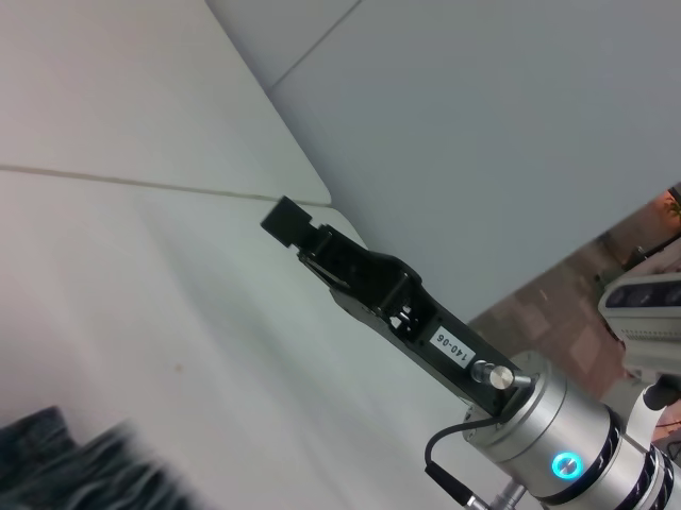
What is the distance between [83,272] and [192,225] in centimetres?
12.8

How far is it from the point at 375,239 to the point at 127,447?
0.488m

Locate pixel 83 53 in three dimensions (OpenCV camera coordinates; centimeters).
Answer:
(-20.1, -16.5, 52.7)

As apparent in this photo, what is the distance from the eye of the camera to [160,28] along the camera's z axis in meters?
0.685

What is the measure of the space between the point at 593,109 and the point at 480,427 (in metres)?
0.444

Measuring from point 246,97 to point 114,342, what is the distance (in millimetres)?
461

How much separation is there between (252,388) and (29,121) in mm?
223

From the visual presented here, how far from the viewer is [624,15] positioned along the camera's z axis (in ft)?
2.134

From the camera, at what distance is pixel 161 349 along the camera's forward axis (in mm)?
377

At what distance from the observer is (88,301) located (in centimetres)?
35.8

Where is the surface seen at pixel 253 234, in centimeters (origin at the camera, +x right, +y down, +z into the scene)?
(-6.8, -2.1, 55.2)

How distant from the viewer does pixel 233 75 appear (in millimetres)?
763

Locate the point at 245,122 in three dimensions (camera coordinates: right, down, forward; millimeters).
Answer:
(-94, -146, 697)

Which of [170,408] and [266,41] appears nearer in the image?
[170,408]

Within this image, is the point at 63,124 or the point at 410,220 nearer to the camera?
the point at 63,124

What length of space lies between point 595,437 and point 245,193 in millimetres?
369

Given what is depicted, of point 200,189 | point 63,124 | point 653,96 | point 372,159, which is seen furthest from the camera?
point 372,159

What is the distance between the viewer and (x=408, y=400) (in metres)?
0.574

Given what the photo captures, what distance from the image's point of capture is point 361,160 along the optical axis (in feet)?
2.528

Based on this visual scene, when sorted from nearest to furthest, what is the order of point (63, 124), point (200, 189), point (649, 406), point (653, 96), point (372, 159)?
point (649, 406) → point (63, 124) → point (200, 189) → point (653, 96) → point (372, 159)

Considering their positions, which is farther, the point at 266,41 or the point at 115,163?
the point at 266,41

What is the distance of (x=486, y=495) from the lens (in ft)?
1.879

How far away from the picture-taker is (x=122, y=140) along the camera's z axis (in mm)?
488
